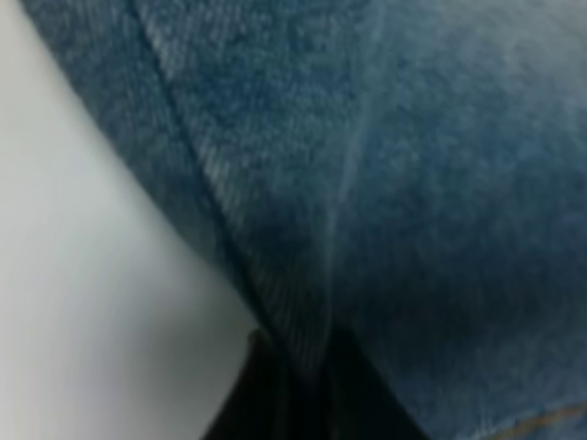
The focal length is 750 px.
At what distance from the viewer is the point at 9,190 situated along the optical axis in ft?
0.419

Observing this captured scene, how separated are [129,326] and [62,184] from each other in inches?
1.24

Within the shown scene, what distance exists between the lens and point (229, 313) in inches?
5.61

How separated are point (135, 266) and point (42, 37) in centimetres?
4.3

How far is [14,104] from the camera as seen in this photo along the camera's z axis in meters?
0.120

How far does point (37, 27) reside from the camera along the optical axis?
0.114 m

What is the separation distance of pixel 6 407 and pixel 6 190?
0.046 m

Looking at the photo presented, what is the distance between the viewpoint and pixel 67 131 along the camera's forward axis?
123 millimetres

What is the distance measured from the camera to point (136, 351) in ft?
0.479

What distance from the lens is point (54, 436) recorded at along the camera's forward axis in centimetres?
15.2

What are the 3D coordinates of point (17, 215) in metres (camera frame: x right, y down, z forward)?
(-0.047, -0.001, 0.130)

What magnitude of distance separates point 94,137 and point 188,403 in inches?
2.33

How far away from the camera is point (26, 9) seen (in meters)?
0.113

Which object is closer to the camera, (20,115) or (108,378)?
(20,115)

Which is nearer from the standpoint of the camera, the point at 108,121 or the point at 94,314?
the point at 108,121

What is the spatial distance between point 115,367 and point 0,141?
0.050 meters

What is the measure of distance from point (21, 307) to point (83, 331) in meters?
0.012

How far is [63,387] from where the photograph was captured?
148mm

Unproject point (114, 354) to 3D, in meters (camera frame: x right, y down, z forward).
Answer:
(-0.034, 0.026, 0.146)

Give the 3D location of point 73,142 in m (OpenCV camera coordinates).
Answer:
(-0.036, -0.013, 0.124)
